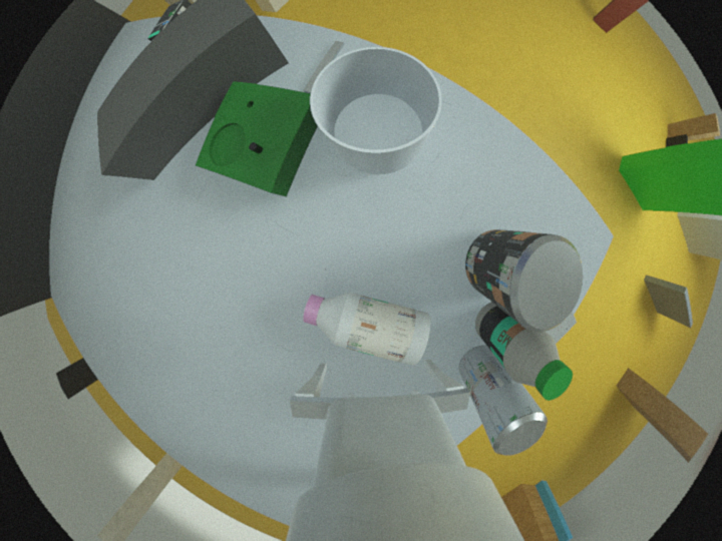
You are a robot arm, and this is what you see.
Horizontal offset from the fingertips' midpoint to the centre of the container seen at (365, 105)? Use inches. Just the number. 8.0
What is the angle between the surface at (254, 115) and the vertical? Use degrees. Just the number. 90
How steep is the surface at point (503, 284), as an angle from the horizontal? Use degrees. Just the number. 90
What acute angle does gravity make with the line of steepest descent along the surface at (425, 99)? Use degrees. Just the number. 1
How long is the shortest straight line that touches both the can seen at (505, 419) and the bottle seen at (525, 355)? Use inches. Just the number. 0.2
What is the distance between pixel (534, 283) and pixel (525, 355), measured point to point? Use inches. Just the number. 2.5
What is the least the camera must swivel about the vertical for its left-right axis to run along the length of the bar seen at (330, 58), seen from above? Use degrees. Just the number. 66
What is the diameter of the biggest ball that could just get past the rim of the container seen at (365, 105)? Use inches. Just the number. 3.8
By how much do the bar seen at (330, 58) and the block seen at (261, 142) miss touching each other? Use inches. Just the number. 0.7
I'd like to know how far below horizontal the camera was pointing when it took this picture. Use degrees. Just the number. 78
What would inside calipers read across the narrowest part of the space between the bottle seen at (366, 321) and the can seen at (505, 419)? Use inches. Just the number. 2.6
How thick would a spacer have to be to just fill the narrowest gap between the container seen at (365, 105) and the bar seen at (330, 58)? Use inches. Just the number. 1.7
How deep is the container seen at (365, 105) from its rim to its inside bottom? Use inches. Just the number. 3.2
